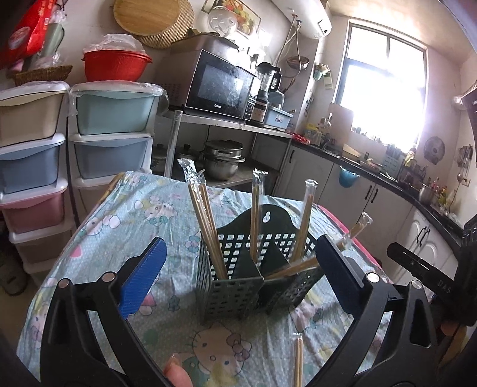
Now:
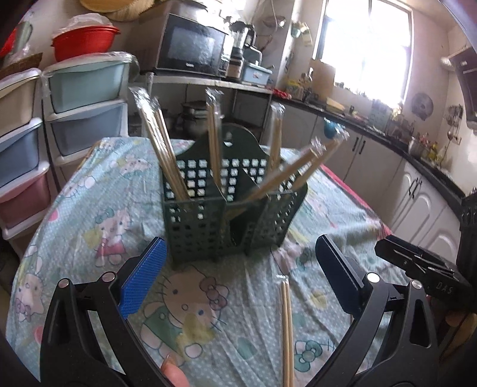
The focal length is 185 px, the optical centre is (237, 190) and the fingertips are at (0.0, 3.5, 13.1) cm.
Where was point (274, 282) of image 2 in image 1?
[290, 338]
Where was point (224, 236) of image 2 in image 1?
[253, 302]
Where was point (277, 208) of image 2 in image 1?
[302, 280]
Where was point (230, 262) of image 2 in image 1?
[253, 321]
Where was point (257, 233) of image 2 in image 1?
[280, 298]
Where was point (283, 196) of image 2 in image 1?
[308, 271]
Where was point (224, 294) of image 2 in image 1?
[247, 348]
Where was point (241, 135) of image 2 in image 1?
[277, 213]
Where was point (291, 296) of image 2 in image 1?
[303, 350]
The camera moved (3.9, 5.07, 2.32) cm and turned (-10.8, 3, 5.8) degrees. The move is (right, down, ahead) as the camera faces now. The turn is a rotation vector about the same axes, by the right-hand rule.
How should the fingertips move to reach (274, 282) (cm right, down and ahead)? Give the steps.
Same point in image 1: (290, 338)
Lens distortion: too large to triangulate
Depth ≈ 22.1 cm
Right of the camera ≈ 4.9 cm
Down from the camera ≈ 12.3 cm
From the fingertips = (right, down, depth) - fingertips = (4.9, 12.3, 22.1) - (0.0, 3.5, 13.1) = (4.9, 8.8, 9.0) cm
Between the fingers? no
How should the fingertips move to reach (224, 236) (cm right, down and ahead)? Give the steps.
Same point in image 1: (253, 302)
Lens distortion: too large to triangulate
Depth ≈ 22.0 cm
Right of the camera ≈ -1.6 cm
Down from the camera ≈ 5.7 cm
From the fingertips = (right, down, depth) - fingertips = (-1.6, 5.7, 22.0) - (0.0, 3.5, 13.1) = (-1.6, 2.2, 8.9) cm
Between the fingers? no
